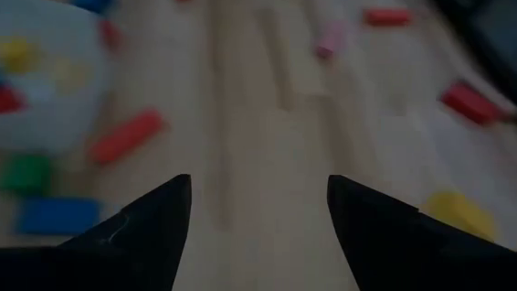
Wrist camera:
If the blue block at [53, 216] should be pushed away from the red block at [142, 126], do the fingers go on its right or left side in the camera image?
Right

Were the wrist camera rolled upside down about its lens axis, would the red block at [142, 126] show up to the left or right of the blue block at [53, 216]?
Left

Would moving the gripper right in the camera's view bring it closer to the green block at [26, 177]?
No

